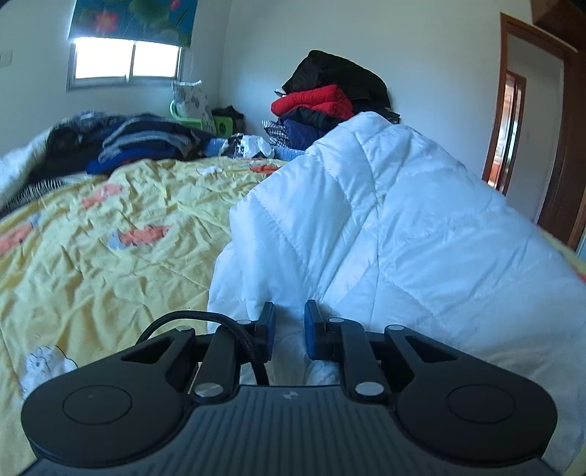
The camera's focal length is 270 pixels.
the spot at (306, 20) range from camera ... 185 centimeters.
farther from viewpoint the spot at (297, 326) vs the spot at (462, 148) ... The spot at (462, 148).
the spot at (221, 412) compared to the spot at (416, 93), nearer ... The spot at (221, 412).
